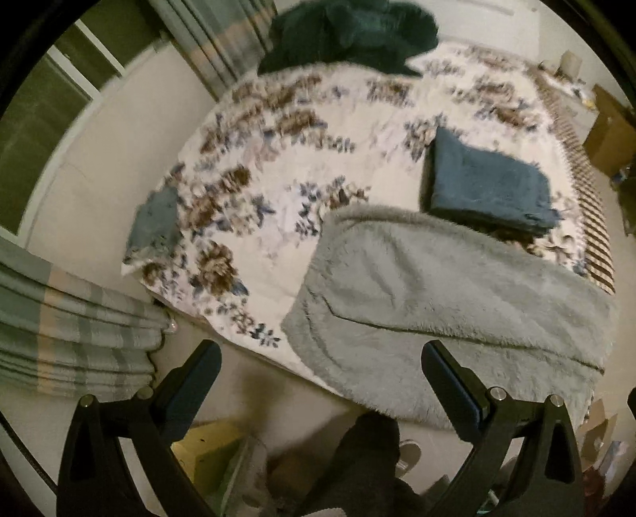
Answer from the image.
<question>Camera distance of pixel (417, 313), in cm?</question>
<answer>Approx. 34.5 centimetres.</answer>
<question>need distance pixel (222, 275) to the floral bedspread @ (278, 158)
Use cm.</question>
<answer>Approx. 33.2 centimetres.</answer>
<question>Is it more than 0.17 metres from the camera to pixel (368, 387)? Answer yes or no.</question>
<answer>Yes.</answer>
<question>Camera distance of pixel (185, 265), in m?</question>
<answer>Approx. 0.581 metres.</answer>
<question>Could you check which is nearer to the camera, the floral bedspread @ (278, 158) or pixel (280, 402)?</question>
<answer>The floral bedspread @ (278, 158).</answer>
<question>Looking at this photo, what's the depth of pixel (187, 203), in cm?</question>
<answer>Approx. 65.5 centimetres.</answer>
